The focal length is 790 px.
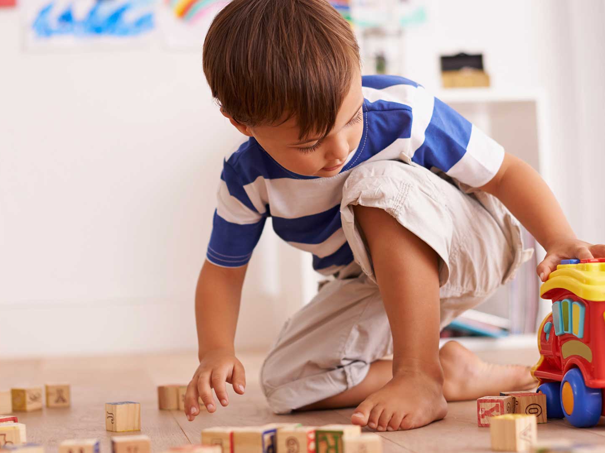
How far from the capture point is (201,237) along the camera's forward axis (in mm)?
2003

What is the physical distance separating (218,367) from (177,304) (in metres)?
1.13

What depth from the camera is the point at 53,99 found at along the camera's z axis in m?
1.99

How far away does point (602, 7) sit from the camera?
2.14 metres

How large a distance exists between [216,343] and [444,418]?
0.28 metres

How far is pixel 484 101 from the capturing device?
1.86m

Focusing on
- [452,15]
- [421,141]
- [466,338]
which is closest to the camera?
[421,141]

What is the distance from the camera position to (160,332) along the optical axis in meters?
1.98

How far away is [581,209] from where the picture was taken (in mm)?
2185

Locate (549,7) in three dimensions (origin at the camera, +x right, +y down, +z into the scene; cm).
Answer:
(67, -60, 220)

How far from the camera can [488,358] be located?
1.49m

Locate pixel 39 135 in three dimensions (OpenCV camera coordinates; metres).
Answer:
(-0.67, -0.23, 1.98)

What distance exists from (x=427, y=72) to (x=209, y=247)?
1282mm

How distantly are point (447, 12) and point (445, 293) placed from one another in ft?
4.40

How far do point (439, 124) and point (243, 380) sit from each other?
39 cm

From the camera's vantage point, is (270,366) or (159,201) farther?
(159,201)

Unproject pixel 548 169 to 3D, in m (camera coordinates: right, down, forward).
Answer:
(0.55, -0.13, 1.79)

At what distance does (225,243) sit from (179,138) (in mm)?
1080

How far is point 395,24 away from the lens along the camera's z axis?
2.05 metres

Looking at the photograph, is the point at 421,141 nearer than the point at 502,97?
Yes

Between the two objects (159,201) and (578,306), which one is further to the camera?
(159,201)

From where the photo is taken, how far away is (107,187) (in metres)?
1.99

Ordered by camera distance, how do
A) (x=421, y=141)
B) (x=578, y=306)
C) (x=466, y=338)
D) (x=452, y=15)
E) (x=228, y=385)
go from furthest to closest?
(x=452, y=15) → (x=466, y=338) → (x=228, y=385) → (x=421, y=141) → (x=578, y=306)
